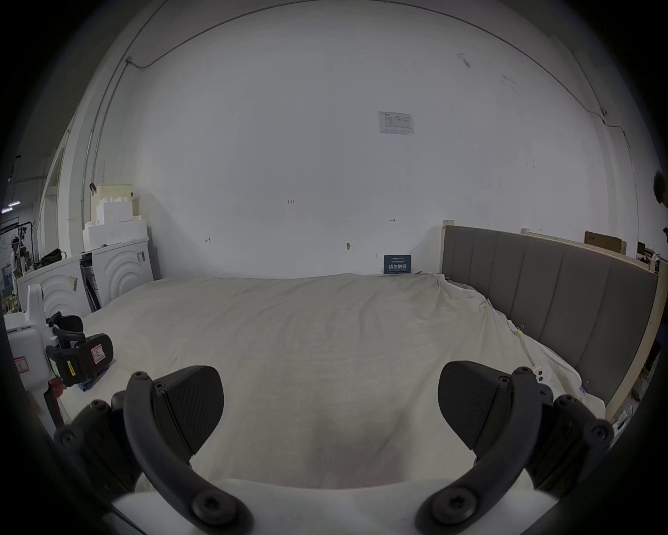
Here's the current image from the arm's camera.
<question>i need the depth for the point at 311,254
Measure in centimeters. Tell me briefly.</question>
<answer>Measured from the camera, the point at 311,254 is 121.5 cm away.</answer>
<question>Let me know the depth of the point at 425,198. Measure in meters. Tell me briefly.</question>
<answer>The distance between the lens and the point at 425,198 is 1.101 m.</answer>
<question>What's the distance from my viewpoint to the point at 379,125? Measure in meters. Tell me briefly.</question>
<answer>From the lens, the point at 379,125 is about 1.001 m away.</answer>
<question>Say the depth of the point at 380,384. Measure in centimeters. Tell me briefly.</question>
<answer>In camera coordinates, the point at 380,384 has a depth of 37.3 cm.</answer>
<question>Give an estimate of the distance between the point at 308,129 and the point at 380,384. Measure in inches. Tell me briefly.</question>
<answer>Measured in 3D, the distance from the point at 308,129 to the point at 380,384 is 51.6 in.</answer>
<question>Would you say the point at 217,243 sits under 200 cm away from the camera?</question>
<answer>yes</answer>
